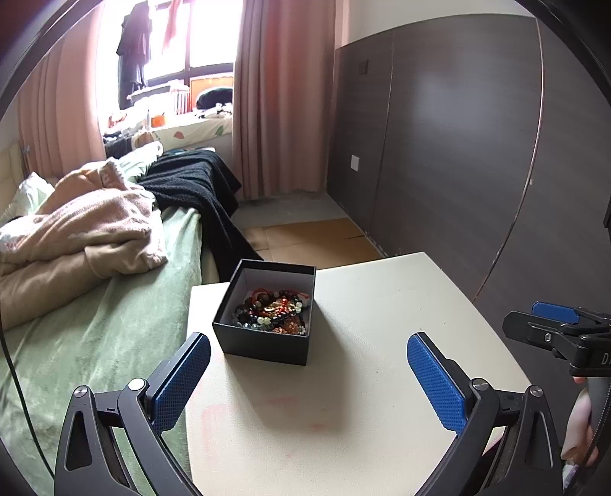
Tell me how far into the scene the dark panelled wall located at (458, 152) sits, measured from the camera.
around 606 millimetres
the depth at the bed located at (114, 305)?
around 294 millimetres
How far away from the viewer does the cream table located at (363, 381) sit?
around 240 millimetres
Verify: the jewelry located at (271, 311) has smaller depth from the camera than the black box located at (267, 347).
no
checking depth order, the surface at (398, 247) or the black throw located at (194, 187) nearer the camera?
the black throw located at (194, 187)
What distance is the surface at (220, 408) from the camera at?
around 204 millimetres
Checking: how far is the surface at (490, 196) from my camera right now?
around 529 millimetres
Is the separation between the surface at (338, 347) and the camera under 400 millimetres?
yes
